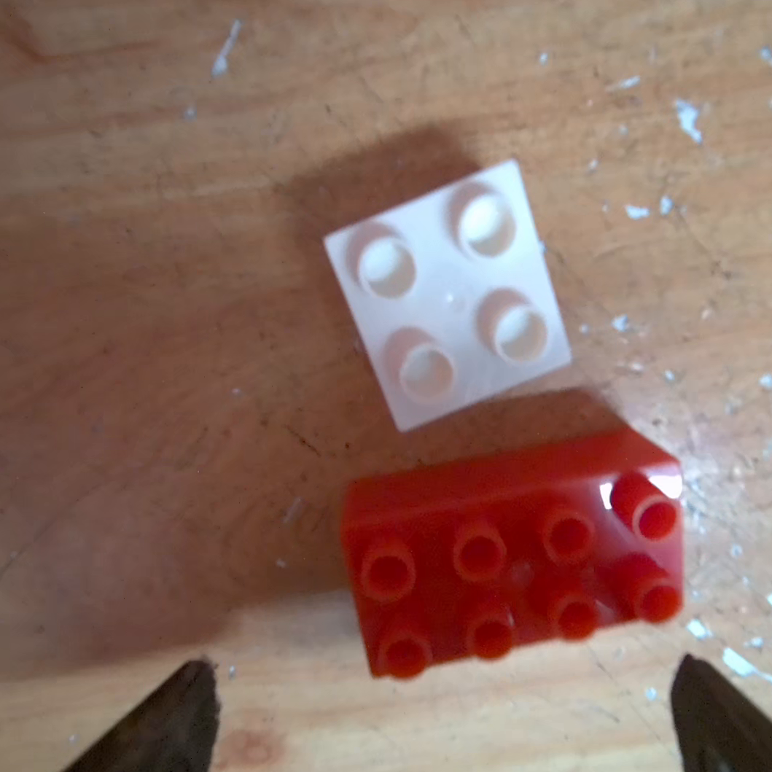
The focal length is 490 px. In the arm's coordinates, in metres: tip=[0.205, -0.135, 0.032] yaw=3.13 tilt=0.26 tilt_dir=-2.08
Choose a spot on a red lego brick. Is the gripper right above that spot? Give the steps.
Red lego brick: at (514, 559)
Going straight down, the gripper lands at: (428, 617)
Offset right in the image ≈ 0.014 m
Offset up in the image ≈ 0.025 m
Image right, in the arm's axes = (cos(yaw), sin(yaw)) = (cos(3.13), sin(3.13)) = (-1.000, 0.012)
Image up, in the arm's axes = (-sin(yaw), cos(yaw)) = (-0.012, -1.000)
Move = offset right × image right + offset up × image up = 0.014 × (-1.000, 0.012) + 0.025 × (-0.012, -1.000) = (-0.014, -0.025) m
Goal = tip + move = (0.205, -0.135) + (-0.014, -0.025) = (0.191, -0.160) m
Distance to move = √((-0.014)² + (-0.025)²) = 0.029 m
Lined up (within 0.02 m)? 0.029 ≥ 0.02, so no
